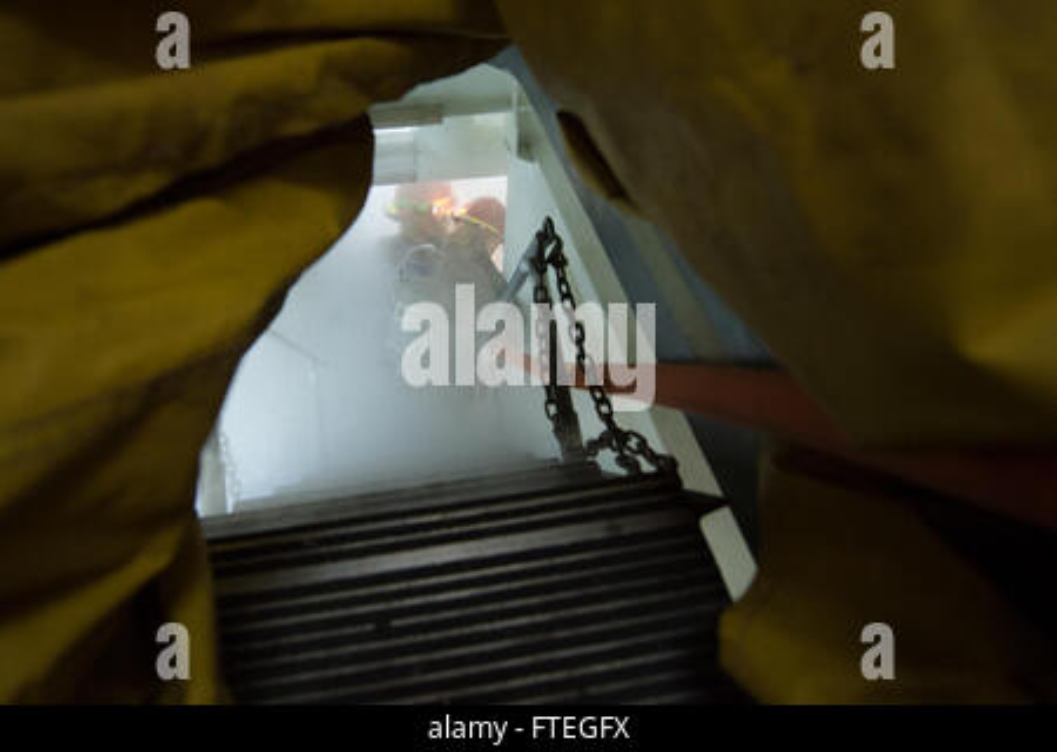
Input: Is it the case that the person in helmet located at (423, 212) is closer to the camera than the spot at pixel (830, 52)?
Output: no
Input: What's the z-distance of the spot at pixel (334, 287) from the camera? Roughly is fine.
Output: 345 cm
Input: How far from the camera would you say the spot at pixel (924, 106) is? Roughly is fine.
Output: 91 cm
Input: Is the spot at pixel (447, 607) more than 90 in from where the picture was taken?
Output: no
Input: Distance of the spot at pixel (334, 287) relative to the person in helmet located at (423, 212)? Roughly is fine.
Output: 52 cm
